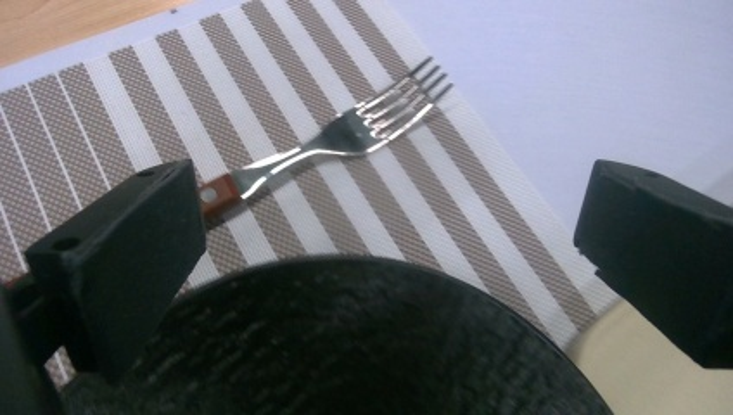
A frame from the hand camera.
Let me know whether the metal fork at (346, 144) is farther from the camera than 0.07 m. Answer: Yes.
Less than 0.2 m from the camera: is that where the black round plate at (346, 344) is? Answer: Yes.
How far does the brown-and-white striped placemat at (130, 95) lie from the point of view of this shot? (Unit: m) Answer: About 0.17 m.
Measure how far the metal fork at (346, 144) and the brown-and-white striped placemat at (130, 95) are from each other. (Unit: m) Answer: I'd say 0.10 m.
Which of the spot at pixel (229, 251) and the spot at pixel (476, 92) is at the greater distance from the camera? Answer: The spot at pixel (476, 92) sits farther back.
